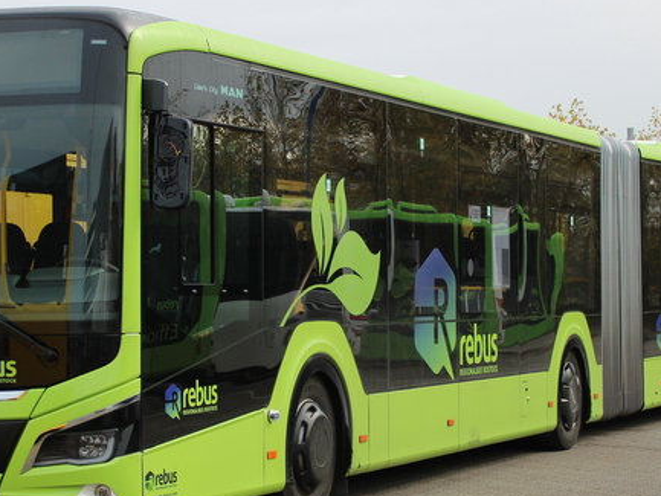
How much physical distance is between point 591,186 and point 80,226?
29.3 ft

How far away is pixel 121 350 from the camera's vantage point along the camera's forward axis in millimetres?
8225

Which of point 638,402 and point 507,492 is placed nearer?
point 507,492

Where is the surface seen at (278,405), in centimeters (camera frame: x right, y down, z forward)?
(-34, 102, 976)

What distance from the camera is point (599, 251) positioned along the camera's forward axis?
16127 millimetres

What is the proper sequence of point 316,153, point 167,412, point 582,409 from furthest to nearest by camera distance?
point 582,409 → point 316,153 → point 167,412

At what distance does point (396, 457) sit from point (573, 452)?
4070 millimetres

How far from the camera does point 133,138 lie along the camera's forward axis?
8.37 meters

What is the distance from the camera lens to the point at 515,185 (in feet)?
46.1

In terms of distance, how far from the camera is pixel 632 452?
14954mm

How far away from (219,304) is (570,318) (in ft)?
22.2

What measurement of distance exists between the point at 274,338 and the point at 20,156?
2.23 meters

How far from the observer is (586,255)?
15.7m

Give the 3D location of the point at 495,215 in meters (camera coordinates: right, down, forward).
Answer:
(1.47, -0.28, 13.53)

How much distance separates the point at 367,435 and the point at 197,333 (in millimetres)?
2445

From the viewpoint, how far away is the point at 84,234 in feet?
26.9

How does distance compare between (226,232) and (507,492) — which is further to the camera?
(507,492)

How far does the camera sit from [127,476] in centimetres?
823

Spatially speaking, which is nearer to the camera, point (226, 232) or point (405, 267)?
point (226, 232)

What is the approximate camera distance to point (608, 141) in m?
16.9

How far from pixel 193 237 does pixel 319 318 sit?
1720 mm

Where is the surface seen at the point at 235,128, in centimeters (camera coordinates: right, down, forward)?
(-60, -75, 951)

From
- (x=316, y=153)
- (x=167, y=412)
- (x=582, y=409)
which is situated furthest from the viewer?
(x=582, y=409)
